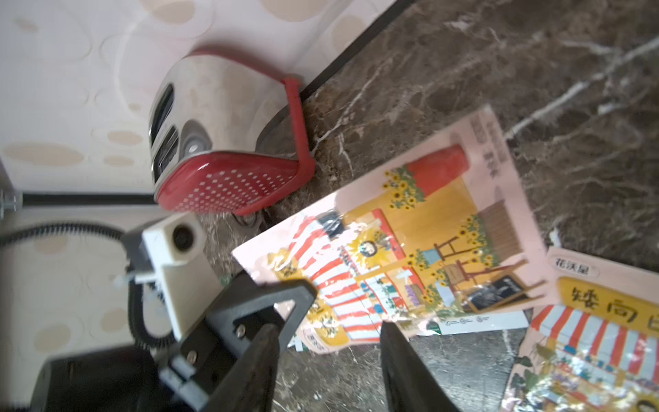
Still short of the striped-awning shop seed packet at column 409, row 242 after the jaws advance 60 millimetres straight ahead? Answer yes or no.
No.
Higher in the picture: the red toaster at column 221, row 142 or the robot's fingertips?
The red toaster at column 221, row 142.
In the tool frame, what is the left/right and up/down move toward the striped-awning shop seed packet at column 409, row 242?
Right by 46 millimetres, then up by 11 millimetres.
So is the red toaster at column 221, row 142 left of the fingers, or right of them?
Left.
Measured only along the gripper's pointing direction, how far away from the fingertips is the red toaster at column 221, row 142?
232 millimetres.
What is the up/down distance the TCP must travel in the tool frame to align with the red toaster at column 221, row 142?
Up by 22 millimetres.
